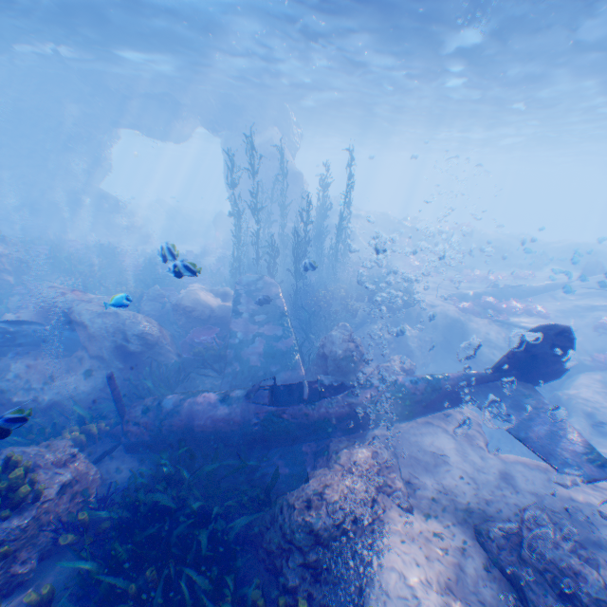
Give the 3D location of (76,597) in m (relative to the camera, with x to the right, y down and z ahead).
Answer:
(-3.48, 4.49, 4.64)

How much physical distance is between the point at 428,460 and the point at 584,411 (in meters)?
7.99

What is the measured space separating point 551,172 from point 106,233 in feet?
284

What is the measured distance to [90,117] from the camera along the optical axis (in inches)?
883

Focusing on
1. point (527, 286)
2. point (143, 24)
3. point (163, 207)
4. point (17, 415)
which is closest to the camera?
point (17, 415)

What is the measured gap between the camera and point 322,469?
5902 millimetres

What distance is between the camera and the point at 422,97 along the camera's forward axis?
21.7 metres

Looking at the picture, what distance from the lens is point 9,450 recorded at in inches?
227

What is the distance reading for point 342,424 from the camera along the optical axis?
7.09 meters

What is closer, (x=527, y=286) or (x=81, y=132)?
(x=527, y=286)

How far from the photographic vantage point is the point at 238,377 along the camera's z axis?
30.7ft

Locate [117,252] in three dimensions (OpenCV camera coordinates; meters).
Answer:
(-12.28, -3.34, 20.00)

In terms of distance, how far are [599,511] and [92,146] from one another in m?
34.0

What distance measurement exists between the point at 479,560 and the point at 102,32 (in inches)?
934

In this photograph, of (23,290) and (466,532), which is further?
(23,290)

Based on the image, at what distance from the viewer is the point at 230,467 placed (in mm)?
6773

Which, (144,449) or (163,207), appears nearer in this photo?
(144,449)

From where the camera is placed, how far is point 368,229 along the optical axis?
29.8 meters

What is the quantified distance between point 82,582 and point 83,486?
1909 mm

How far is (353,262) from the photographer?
21.7m

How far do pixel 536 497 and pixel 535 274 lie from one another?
22414mm

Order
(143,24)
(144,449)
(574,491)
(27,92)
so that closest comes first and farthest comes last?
1. (574,491)
2. (144,449)
3. (143,24)
4. (27,92)

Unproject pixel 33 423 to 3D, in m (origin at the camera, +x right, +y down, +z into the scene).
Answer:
(-7.00, 3.11, 7.88)
